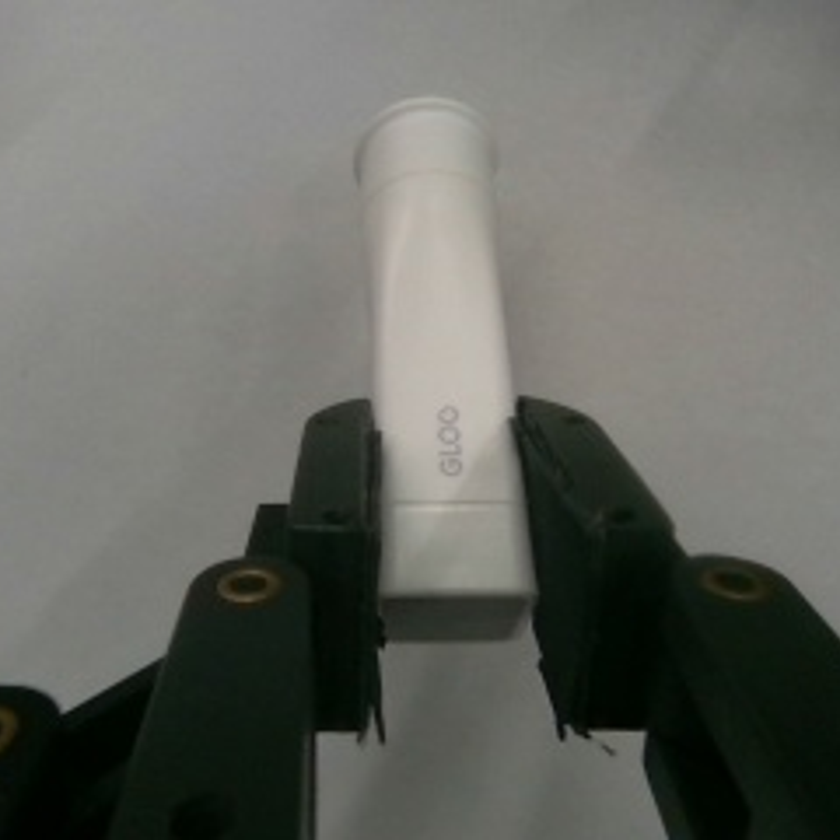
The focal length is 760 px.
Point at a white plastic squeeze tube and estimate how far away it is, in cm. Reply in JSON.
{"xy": [453, 523], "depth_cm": 8.4}
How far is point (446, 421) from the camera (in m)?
0.089
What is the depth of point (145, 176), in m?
0.196
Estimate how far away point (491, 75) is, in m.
0.212
